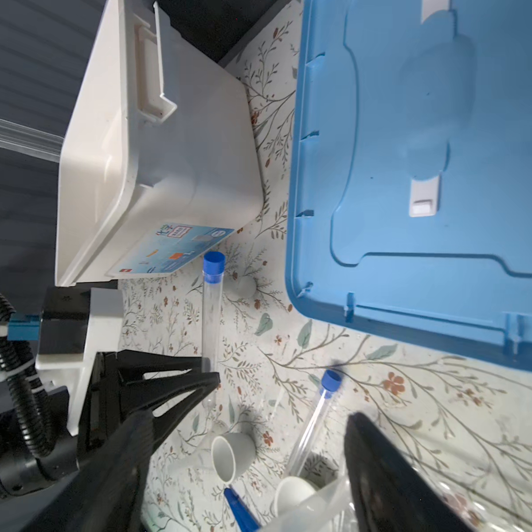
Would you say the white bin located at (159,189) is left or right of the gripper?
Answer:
That's left.
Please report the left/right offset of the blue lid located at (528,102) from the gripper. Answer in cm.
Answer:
Maybe 16.9 centimetres to the right.
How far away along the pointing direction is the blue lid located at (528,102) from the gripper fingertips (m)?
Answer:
The blue lid located at (528,102): 0.133 metres.
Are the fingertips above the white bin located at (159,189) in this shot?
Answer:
No.
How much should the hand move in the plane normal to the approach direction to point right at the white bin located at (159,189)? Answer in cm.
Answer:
It's 7.3 centimetres to the left and 2.2 centimetres up.
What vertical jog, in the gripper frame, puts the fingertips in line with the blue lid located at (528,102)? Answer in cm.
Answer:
The up/down move of the end effector in its own frame that lines it up with the blue lid located at (528,102) is 8.5 centimetres up.
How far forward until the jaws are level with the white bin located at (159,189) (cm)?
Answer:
Approx. 19.2 centimetres.
